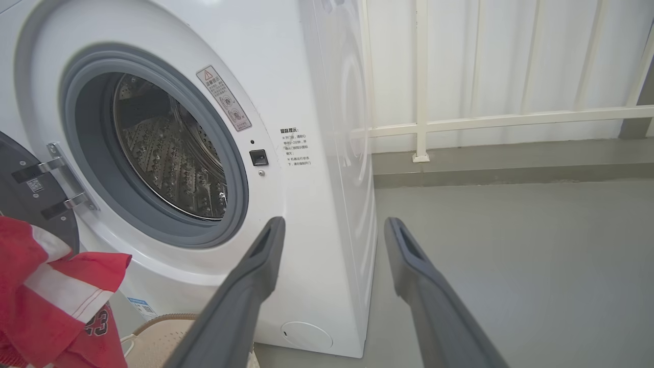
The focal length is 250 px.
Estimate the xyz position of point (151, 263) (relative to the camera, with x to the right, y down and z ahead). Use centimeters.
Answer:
(-34.9, 15.9, 49.0)

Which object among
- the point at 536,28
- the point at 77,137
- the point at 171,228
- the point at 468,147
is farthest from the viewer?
the point at 468,147

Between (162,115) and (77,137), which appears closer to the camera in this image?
(77,137)

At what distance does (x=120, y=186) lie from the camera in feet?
1.51

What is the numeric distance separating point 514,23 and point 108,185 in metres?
1.22

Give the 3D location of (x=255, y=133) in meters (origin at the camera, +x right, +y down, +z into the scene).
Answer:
(-0.088, -0.062, 0.308)

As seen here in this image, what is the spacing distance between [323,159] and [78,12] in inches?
13.77

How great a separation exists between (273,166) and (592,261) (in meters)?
0.81

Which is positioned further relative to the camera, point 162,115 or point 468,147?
point 468,147

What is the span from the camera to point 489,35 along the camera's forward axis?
0.84m

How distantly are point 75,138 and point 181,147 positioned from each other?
289 mm

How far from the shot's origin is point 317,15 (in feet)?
0.82

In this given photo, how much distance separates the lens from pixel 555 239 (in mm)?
681

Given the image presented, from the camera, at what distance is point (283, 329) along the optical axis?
1.527 feet

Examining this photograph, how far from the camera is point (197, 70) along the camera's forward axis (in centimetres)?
28.6

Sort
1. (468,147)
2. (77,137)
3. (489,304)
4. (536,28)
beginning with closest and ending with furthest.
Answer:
(77,137)
(489,304)
(536,28)
(468,147)

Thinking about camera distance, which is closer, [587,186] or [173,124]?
[173,124]

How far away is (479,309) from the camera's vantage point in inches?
21.37

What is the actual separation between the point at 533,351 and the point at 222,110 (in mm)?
673

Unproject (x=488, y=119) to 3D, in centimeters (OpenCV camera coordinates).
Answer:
(61.9, -24.6, 94.7)

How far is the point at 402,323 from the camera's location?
548 mm

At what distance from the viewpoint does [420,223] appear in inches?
33.36

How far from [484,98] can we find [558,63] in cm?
25.7
